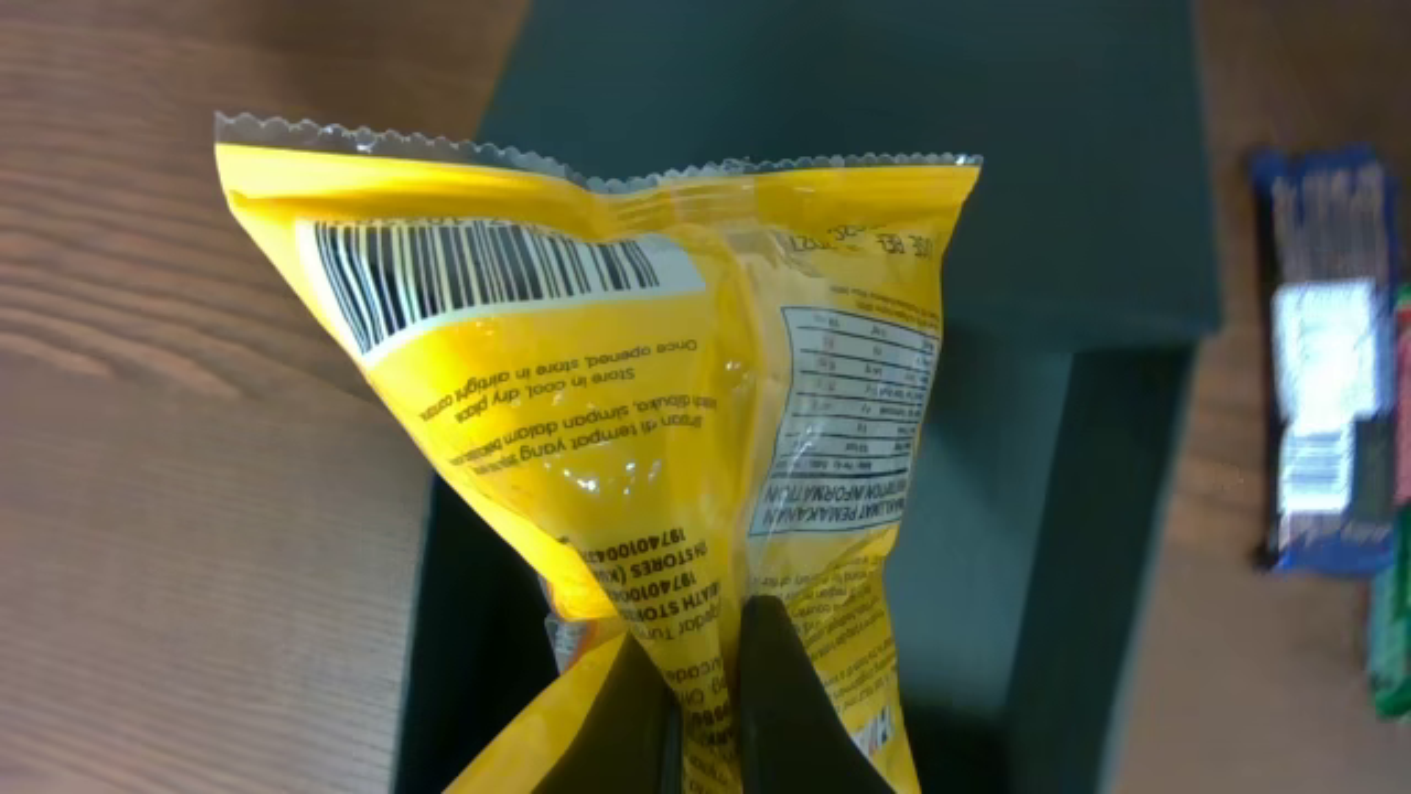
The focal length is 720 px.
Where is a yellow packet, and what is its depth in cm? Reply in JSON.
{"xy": [644, 345], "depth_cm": 8.7}
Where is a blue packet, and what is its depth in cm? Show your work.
Position in the image: (1326, 195)
Opposite edges: (1322, 154), (1338, 575)
Apparent span = sqrt((1338 - 1322)^2 + (575 - 154)^2) = 421 px
Actual span ≈ 13.7 cm
Distance from the camera = focal length * actual span / apparent span = 720 * 13.7 / 421 = 23.4 cm
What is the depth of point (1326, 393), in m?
0.23
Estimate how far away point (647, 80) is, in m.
0.21
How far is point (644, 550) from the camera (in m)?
0.08
